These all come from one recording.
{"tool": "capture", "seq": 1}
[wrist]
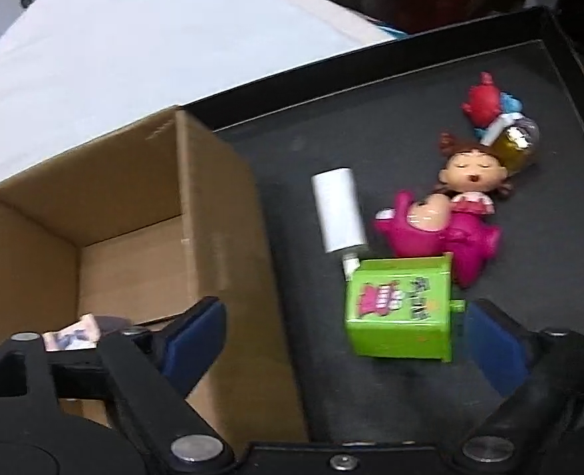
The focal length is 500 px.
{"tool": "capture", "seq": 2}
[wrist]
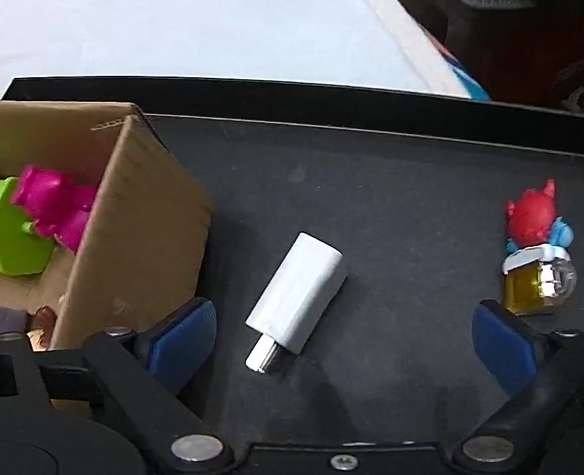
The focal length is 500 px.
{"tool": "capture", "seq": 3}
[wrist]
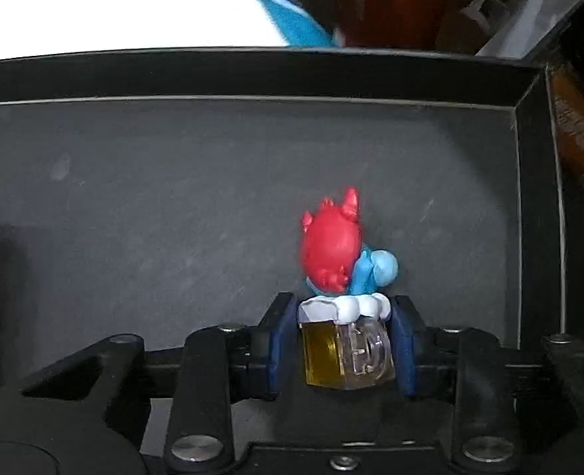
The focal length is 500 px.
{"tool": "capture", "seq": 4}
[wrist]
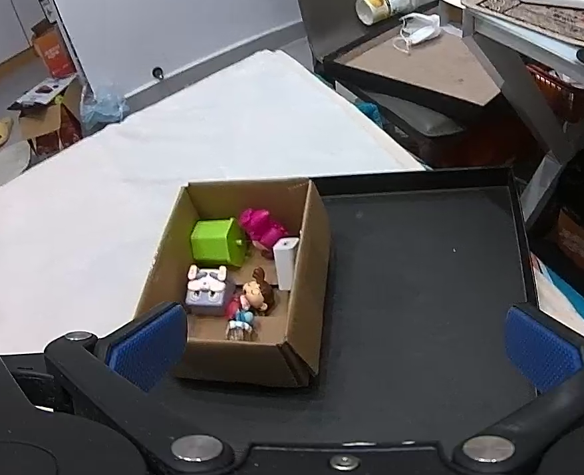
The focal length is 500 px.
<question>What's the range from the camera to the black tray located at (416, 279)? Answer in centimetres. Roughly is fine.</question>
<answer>50 centimetres</answer>
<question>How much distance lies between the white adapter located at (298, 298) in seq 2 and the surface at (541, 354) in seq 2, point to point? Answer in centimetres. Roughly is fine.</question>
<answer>12 centimetres</answer>
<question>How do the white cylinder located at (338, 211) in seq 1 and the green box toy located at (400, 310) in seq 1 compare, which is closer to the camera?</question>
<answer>the green box toy</answer>
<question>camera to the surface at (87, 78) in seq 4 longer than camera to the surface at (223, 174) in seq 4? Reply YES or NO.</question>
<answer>YES</answer>
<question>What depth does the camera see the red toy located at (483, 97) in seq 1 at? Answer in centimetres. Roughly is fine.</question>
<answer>26 centimetres</answer>
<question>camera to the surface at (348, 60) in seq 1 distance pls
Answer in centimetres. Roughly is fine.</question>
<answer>30 centimetres</answer>
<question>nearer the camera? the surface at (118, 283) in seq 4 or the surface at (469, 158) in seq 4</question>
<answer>the surface at (118, 283) in seq 4</answer>
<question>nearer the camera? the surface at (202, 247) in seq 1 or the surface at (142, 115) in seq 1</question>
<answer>the surface at (202, 247) in seq 1</answer>
